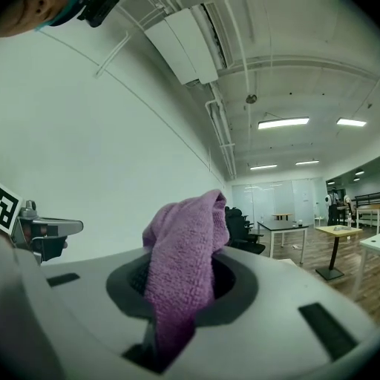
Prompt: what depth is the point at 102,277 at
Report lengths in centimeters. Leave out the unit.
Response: 4.2

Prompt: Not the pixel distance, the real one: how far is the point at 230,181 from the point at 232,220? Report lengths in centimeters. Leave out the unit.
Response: 385.6

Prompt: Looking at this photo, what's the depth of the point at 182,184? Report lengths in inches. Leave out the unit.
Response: 55.1

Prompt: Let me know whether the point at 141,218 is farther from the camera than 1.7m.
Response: no

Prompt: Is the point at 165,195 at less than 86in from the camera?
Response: yes

